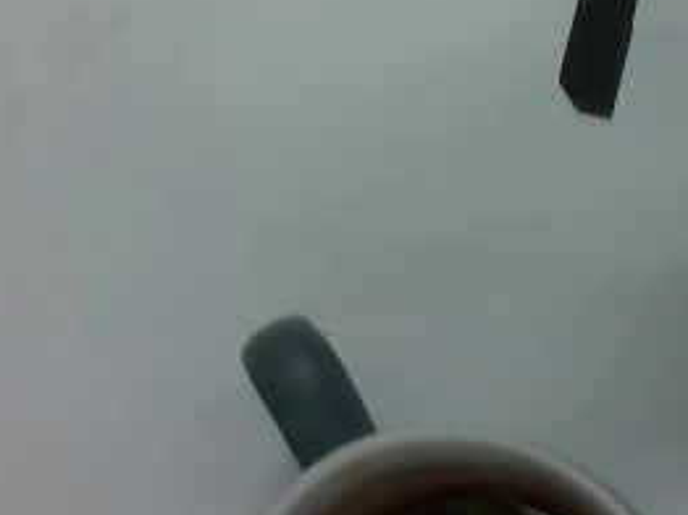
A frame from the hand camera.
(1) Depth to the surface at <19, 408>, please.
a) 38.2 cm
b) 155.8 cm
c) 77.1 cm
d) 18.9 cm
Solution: a
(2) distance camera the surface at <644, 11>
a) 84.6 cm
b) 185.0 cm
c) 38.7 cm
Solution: c
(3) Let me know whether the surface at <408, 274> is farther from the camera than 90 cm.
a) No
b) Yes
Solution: a
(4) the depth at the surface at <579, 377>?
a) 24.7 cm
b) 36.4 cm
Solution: b
